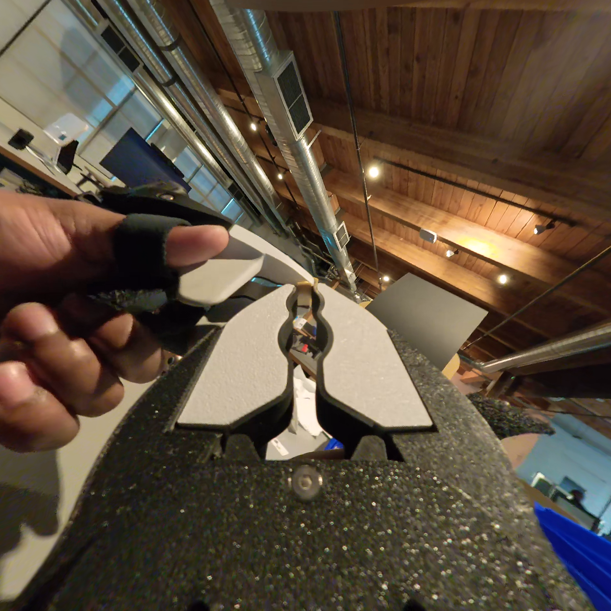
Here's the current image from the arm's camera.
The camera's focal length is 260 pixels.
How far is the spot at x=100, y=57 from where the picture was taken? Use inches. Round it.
Around 191 inches.
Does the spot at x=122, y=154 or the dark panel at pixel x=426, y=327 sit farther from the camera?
The spot at x=122, y=154 is further.
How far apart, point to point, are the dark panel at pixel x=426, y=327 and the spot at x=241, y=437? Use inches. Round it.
About 32 inches apart.
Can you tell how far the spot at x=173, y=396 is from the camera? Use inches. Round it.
Looks like 3 inches.
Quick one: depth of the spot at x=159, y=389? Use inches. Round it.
About 3 inches from the camera.
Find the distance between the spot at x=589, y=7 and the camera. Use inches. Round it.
Depth: 50 inches.
